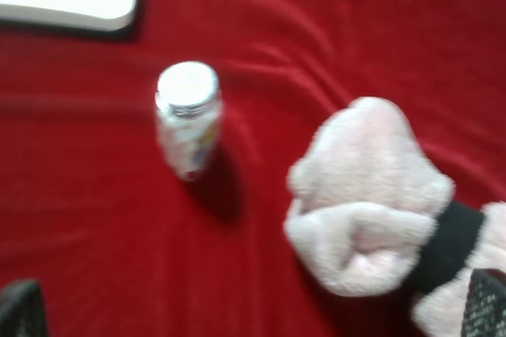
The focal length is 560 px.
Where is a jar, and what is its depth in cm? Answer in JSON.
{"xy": [188, 91], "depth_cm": 31.5}
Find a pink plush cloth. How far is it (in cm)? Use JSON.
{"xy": [369, 194], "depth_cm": 30.9}
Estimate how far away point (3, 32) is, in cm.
42.7
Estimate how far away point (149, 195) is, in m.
0.380
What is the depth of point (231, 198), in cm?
38.2
